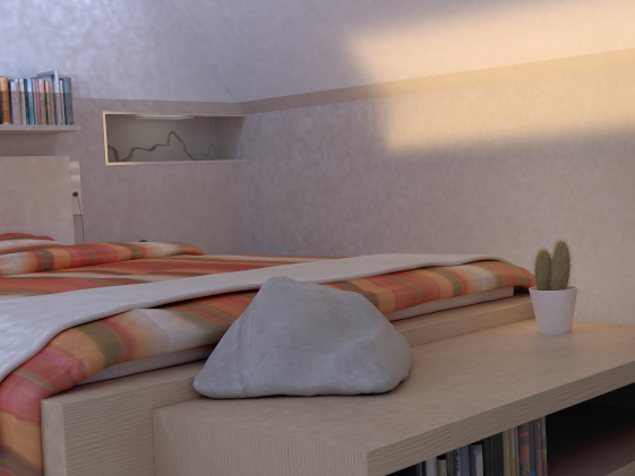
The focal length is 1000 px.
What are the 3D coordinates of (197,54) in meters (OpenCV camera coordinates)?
(-0.72, -1.10, 6.10)

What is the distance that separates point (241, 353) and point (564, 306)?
3.48 ft

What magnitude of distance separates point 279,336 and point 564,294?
98 centimetres

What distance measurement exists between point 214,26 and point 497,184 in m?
1.94

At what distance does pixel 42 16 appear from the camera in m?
5.39

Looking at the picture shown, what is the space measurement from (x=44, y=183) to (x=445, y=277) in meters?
2.85

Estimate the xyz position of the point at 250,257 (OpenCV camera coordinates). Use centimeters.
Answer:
(-27, 8, 412)

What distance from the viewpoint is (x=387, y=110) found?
550 centimetres

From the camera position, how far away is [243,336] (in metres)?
2.37

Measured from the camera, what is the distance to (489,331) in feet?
9.93

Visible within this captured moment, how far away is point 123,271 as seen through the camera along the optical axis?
3.81 m

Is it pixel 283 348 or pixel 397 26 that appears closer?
pixel 283 348

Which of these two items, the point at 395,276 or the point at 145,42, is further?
the point at 145,42

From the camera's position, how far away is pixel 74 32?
217 inches

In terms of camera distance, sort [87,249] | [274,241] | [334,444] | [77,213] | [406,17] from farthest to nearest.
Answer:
[274,241], [77,213], [406,17], [87,249], [334,444]

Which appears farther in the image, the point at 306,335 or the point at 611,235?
the point at 611,235

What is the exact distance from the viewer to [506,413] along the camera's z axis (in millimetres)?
2061

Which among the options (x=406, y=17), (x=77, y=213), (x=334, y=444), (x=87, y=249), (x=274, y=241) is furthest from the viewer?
(x=274, y=241)

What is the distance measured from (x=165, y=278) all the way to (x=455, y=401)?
1463 millimetres

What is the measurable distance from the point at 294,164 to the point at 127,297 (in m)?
3.56

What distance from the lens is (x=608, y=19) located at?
430cm

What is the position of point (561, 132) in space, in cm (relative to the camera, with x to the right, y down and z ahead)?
(117, -50, 472)

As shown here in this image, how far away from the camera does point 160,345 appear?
7.68ft
